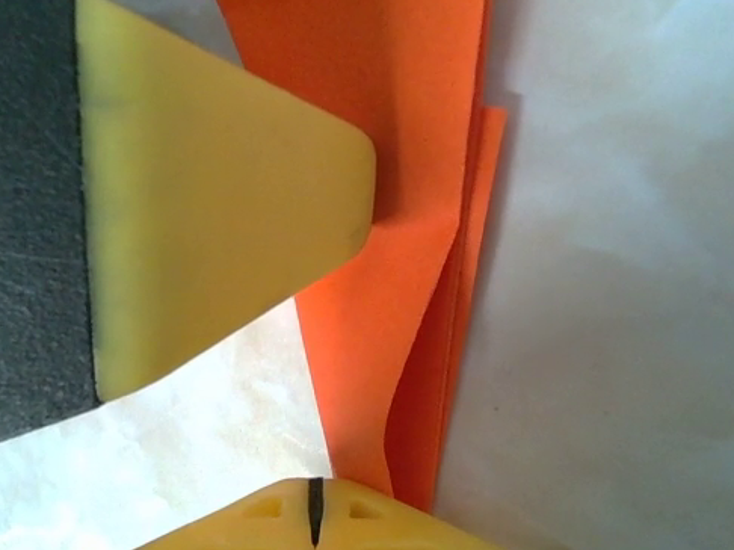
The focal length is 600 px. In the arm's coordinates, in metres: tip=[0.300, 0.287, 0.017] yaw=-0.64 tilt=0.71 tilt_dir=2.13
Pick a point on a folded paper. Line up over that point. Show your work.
Folded paper: at (360, 55)
Where the gripper would land: (347, 491)
Offset right in the picture ≈ 0.003 m
Offset up in the picture ≈ 0.068 m
Picture right, in the arm's axes = (cos(yaw), sin(yaw)) = (cos(-0.64), sin(-0.64)) = (0.802, -0.597)
Picture up, in the arm's axes = (-sin(yaw), cos(yaw)) = (0.597, 0.802)
Move = offset right · picture right + offset up · picture up = 0.003 · (0.802, -0.597) + 0.068 · (0.597, 0.802) = (0.043, 0.053) m
Goal = tip + move = (0.300, 0.287) + (0.043, 0.053) = (0.343, 0.340) m
Distance to move = √(0.043² + 0.053²) = 0.068 m
Lined up before the move (within 0.02 m)? 0.068 ≥ 0.02, so no
